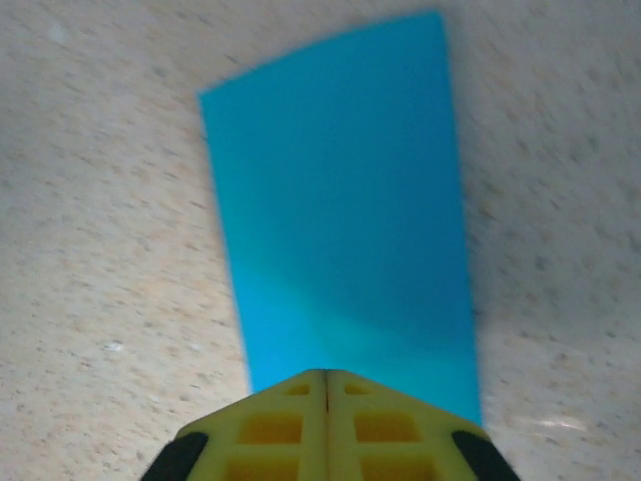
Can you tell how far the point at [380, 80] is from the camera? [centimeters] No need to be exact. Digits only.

14

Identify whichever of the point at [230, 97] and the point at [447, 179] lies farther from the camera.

point at [230, 97]

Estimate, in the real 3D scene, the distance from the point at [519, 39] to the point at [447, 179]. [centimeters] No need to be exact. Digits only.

5

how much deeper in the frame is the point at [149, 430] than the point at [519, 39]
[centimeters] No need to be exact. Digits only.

8

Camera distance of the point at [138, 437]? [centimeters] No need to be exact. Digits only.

20

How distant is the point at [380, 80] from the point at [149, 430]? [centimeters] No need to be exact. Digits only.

20

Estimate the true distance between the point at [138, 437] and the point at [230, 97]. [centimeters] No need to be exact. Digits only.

18

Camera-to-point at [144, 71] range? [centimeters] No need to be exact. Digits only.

18

